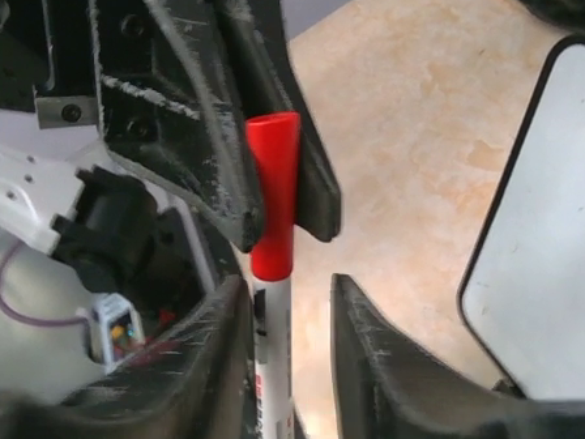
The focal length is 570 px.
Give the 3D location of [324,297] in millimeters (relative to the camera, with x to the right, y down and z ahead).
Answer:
(28, 66, 485)

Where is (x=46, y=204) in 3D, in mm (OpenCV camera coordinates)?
(-189, -12, 437)

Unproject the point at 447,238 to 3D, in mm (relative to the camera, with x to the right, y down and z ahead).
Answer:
(128, 15, 463)

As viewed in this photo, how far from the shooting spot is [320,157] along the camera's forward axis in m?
0.129

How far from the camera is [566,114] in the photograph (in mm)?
283

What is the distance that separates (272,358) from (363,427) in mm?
71

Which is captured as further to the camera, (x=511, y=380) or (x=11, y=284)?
(x=11, y=284)

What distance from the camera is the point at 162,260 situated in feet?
1.726

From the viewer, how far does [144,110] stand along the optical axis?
0.171 metres

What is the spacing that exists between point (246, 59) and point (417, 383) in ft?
0.312

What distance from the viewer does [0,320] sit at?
653 mm

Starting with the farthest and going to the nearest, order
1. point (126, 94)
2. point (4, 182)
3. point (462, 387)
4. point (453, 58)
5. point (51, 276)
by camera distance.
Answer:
1. point (51, 276)
2. point (453, 58)
3. point (4, 182)
4. point (126, 94)
5. point (462, 387)

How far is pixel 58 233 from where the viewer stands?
0.437 metres

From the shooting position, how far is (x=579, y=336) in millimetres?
301

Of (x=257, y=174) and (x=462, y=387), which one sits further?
(x=257, y=174)

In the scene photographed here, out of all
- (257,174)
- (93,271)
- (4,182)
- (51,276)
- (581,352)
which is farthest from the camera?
(51,276)

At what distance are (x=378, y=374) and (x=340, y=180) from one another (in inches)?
18.60

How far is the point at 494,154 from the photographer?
0.486 metres

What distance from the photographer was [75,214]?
1.481 feet

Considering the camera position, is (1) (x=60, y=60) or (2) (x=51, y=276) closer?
(1) (x=60, y=60)

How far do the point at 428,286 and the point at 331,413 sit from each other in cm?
12.3

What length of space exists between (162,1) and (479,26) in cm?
52.3
